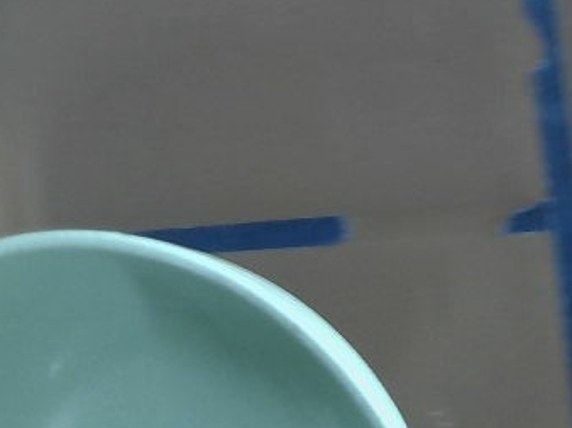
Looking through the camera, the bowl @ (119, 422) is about 0.21 meters away.
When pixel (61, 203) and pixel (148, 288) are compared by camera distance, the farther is pixel (61, 203).
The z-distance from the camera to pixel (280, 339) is 0.20 meters.
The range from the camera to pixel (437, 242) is 0.25 meters.
